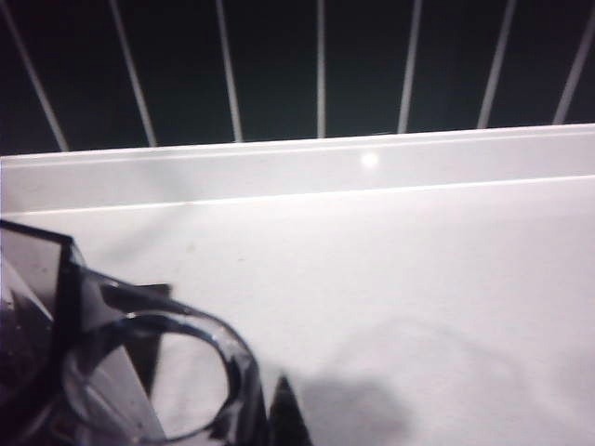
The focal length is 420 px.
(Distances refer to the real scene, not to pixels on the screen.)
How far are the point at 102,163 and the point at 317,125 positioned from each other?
0.195 meters

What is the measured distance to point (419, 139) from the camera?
0.399 m

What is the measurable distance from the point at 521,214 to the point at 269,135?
244 millimetres

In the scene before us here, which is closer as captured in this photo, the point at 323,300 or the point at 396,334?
the point at 396,334

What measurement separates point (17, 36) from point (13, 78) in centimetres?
3.5

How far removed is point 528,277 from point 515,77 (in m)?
0.179

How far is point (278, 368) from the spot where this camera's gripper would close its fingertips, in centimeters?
18.6

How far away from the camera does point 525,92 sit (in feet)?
1.277

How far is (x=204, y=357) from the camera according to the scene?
0.281 metres

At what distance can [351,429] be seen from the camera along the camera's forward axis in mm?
242

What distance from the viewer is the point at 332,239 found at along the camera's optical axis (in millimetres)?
370

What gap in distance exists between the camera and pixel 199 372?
272 mm

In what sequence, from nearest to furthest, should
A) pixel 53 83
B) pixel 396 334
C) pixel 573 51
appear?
1. pixel 396 334
2. pixel 53 83
3. pixel 573 51

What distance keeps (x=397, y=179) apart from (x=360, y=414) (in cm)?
23.7

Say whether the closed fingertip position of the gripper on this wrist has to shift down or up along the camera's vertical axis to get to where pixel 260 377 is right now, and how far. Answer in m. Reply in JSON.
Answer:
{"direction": "down", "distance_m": 0.061}

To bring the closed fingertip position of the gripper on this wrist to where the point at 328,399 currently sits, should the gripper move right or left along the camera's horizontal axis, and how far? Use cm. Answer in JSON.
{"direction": "right", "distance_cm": 2.4}

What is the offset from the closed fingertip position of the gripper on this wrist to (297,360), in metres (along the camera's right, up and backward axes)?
(0.005, -0.054, -0.181)

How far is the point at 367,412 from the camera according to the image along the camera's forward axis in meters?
0.250

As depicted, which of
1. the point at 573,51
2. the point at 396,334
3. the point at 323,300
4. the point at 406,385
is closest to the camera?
the point at 406,385

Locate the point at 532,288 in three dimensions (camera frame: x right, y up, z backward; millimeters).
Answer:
(174, -51, -323)

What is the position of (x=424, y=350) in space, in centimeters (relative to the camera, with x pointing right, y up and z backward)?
(8.1, -8.6, -28.2)

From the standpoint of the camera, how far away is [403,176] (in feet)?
1.363

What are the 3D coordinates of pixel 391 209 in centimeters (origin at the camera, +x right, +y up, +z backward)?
(8.5, 1.2, -40.2)

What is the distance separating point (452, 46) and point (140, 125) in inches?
10.86

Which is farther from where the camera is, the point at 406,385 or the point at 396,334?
the point at 396,334

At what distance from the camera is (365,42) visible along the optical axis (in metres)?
0.348
